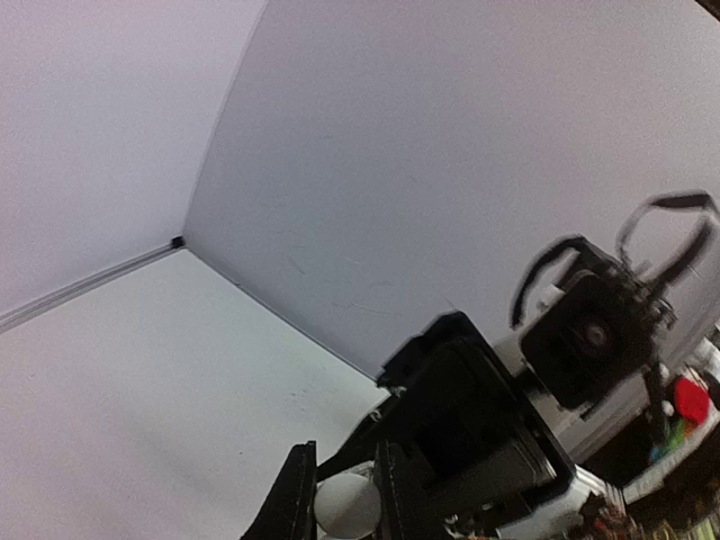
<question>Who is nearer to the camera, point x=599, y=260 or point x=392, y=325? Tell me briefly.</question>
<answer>Point x=599, y=260 is nearer.</answer>
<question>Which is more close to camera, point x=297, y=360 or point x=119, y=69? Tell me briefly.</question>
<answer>Point x=119, y=69 is closer.</answer>
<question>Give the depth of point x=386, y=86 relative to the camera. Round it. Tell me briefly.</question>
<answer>It's roughly 62 cm from the lens.</answer>
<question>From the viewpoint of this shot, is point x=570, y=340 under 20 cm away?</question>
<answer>yes</answer>
